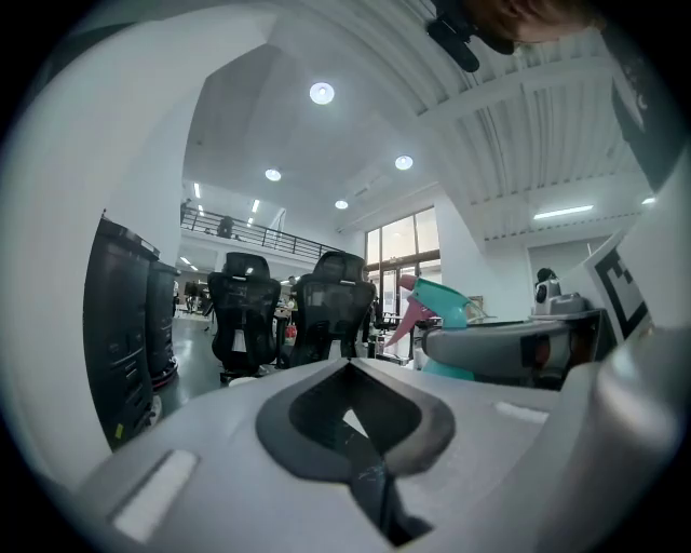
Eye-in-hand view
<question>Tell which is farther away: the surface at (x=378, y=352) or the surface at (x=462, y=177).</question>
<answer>surface at (x=462, y=177)</answer>
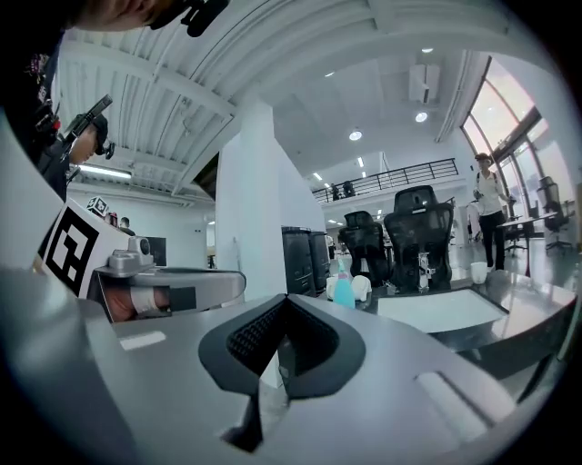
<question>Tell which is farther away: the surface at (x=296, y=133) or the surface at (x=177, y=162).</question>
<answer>surface at (x=296, y=133)</answer>
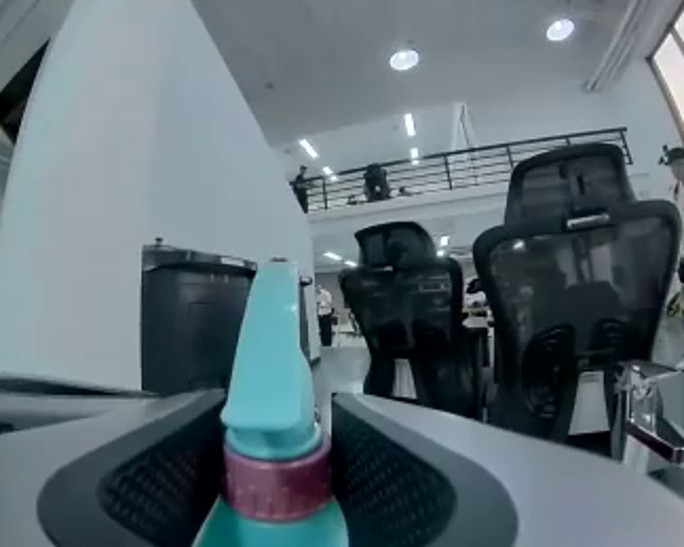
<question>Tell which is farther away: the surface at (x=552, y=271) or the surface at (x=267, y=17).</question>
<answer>surface at (x=267, y=17)</answer>
